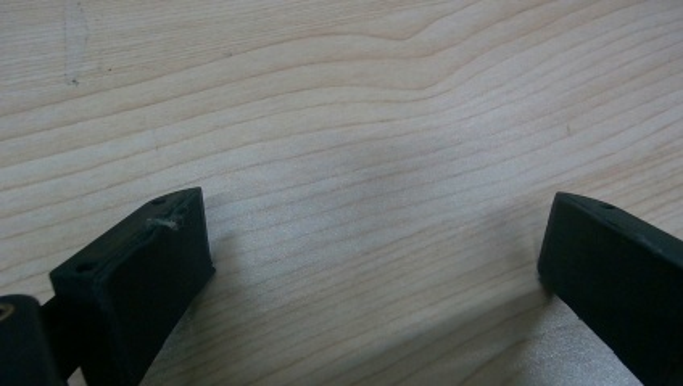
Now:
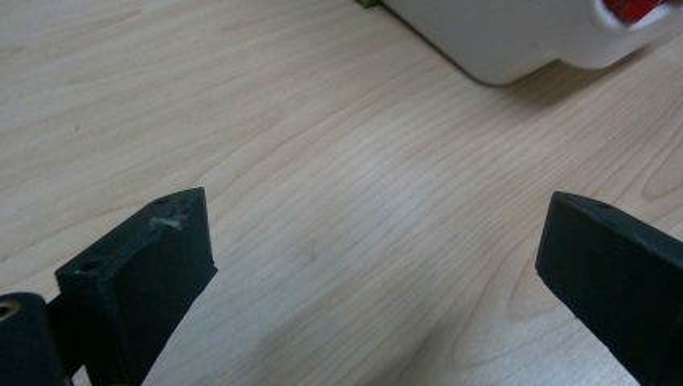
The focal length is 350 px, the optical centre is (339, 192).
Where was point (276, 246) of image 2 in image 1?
[521, 113]
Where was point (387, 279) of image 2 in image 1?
[660, 179]
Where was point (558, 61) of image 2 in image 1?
out of view
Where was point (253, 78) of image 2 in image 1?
out of view
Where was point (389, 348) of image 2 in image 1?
hidden
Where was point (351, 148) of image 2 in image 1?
[611, 31]
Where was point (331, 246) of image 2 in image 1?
[588, 128]
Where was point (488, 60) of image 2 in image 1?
out of view
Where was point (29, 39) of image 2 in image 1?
out of view
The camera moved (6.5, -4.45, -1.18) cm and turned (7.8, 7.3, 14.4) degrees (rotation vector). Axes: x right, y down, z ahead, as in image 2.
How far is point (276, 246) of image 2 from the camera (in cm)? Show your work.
Match in image 1: (521, 113)
Lens distortion: small
Without the rotation = (521, 113) rotated by (-7.8, -7.3, -14.4) degrees = (447, 130)
Disparity in x = 447 - 276 = 171 px
Pixels from centre = 447 - 339 = 108 px
Depth = (focal length × move right - pixels from centre × move ahead) / disparity = (350 × 6.5 - 108 × (-1.18)) / 171 = (2275 - (-127.44)) / 171 = 2402.44 / 171 = 14.0 cm
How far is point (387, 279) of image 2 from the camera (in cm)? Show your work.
Match in image 1: (660, 179)
Lens distortion: small
Without the rotation = (660, 179) rotated by (-7.8, -7.3, -14.4) degrees = (578, 159)
Disparity in x = 578 - 387 = 191 px
Pixels from centre = 578 - 339 = 239 px
Depth = (focal length × move right - pixels from centre × move ahead) / disparity = (350 × 6.5 - 239 × (-1.18)) / 191 = (2275 - (-282.02)) / 191 = 2557.02 / 191 = 13.4 cm
